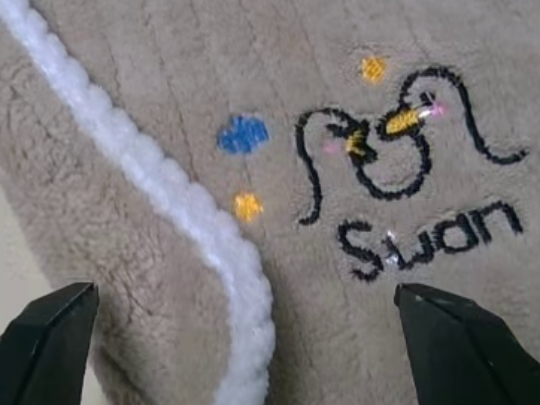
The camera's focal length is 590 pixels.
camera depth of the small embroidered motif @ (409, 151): 145 mm
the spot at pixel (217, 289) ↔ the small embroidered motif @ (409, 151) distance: 56 mm
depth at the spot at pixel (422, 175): 143 mm
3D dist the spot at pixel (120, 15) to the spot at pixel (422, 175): 83 mm
